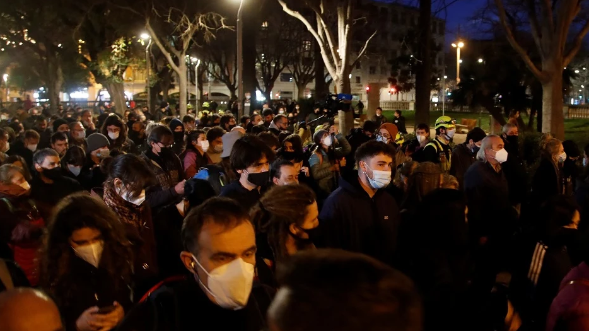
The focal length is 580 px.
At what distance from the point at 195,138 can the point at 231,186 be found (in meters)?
3.19

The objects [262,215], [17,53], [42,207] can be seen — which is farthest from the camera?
[17,53]

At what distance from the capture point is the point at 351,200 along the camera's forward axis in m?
4.64

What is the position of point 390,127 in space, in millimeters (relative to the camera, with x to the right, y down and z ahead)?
(1552, -610, 9405)

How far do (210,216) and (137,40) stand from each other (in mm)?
37071

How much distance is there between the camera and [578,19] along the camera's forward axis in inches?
646

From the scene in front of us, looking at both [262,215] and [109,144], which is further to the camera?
[109,144]

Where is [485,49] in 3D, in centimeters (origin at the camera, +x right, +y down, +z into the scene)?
(769, -466, 2337)

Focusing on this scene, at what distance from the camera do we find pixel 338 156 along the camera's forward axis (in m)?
9.21

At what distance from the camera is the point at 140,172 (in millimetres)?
4247

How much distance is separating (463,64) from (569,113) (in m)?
15.2

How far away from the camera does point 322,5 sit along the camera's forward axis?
16347 millimetres

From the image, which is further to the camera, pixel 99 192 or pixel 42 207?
pixel 42 207

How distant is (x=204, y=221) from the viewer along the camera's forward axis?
2554 millimetres

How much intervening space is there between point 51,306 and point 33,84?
70.6 m

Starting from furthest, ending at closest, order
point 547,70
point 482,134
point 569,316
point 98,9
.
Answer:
1. point 98,9
2. point 547,70
3. point 482,134
4. point 569,316

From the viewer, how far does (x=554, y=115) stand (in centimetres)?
1519

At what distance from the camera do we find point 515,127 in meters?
9.10

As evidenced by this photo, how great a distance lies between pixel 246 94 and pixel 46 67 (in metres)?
14.6

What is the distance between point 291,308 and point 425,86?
70.4 ft

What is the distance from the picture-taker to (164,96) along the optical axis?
1861 inches

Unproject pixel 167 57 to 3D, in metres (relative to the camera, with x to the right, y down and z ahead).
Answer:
(-5.64, -4.82, 25.98)

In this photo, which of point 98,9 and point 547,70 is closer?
point 547,70
